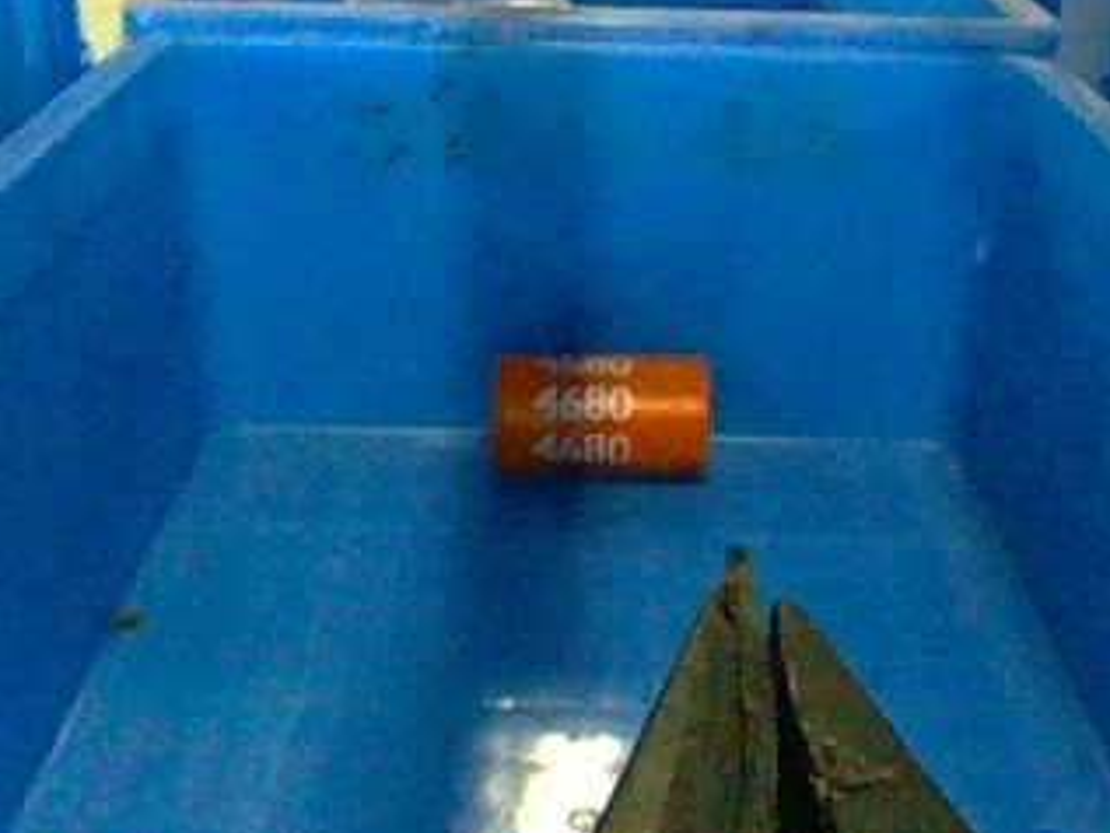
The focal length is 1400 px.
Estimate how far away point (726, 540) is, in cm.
49.3
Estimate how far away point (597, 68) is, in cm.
49.6
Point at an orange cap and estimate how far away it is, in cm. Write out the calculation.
Pixel: (600, 418)
Opposite edges: (495, 416), (709, 416)
Span in the image = 709 - 495 = 214 px
True span: about 7.7 cm
Depth = focal length * true span / span in the image = 1400 * 7.7 / 214 = 50.4 cm
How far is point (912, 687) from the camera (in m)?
0.43
